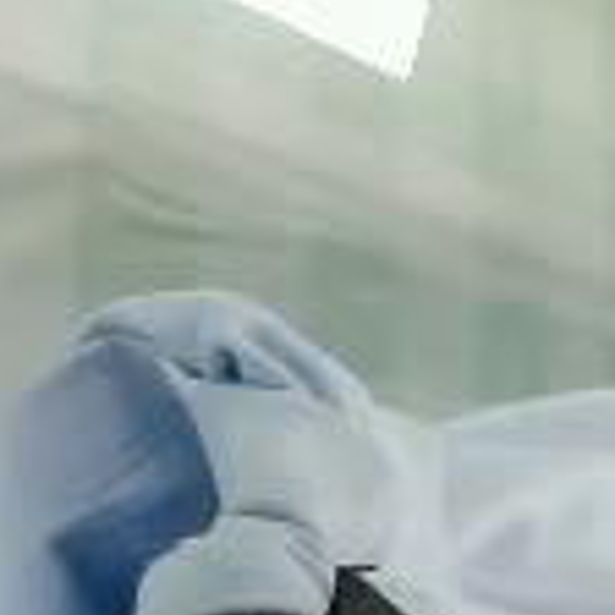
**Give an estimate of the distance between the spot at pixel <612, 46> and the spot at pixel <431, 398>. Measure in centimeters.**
19.1 cm.

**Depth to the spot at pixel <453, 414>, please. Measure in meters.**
0.413 m.

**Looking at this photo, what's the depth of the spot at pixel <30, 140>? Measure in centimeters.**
32.5 cm.

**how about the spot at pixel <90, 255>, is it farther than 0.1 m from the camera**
Yes.

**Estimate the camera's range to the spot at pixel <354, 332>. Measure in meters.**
0.388 m.

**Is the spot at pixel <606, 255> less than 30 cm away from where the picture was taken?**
No.

